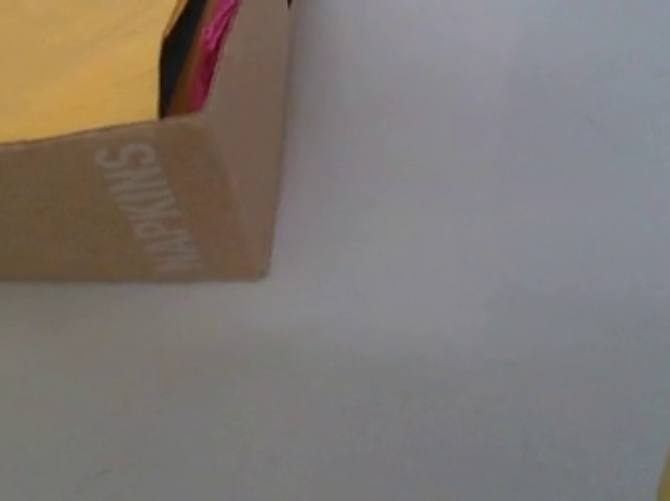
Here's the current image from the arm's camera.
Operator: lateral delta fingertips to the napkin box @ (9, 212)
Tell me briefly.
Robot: Approximately 5.5 cm to the left.
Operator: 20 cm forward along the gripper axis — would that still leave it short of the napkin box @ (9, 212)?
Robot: No.
